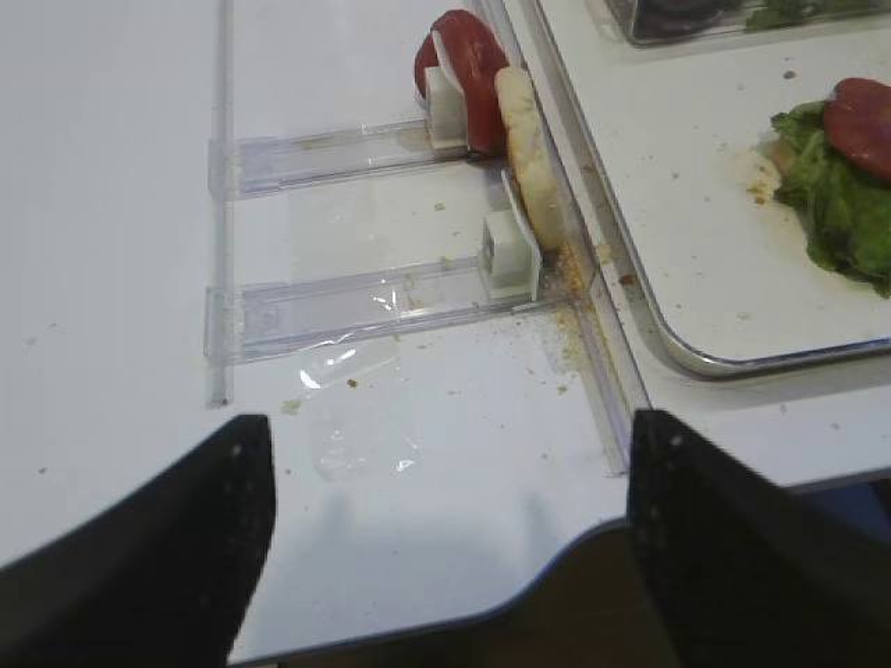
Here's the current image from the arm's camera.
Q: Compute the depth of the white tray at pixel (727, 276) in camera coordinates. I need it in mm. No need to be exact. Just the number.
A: 329
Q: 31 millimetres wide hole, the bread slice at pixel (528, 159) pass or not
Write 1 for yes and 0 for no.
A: 1
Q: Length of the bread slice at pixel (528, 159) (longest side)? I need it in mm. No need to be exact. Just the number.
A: 85
